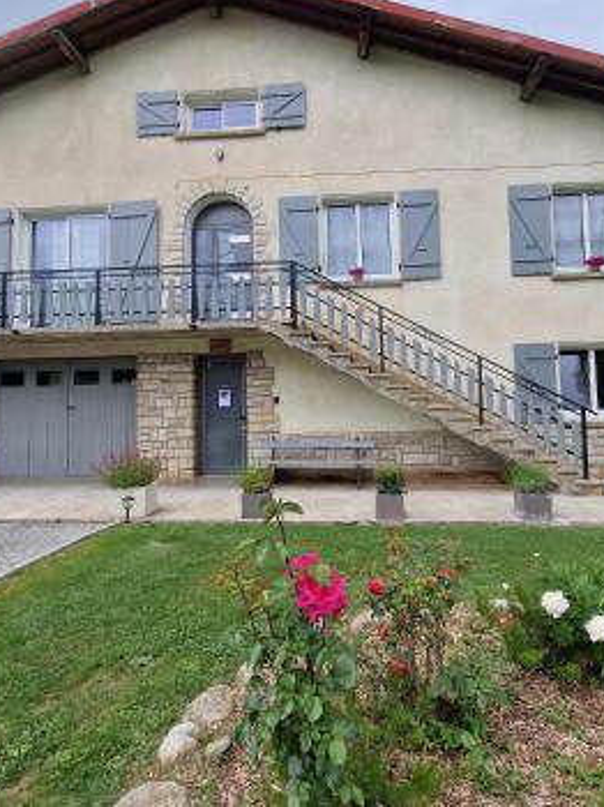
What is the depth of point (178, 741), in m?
2.306
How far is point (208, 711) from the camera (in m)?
2.582
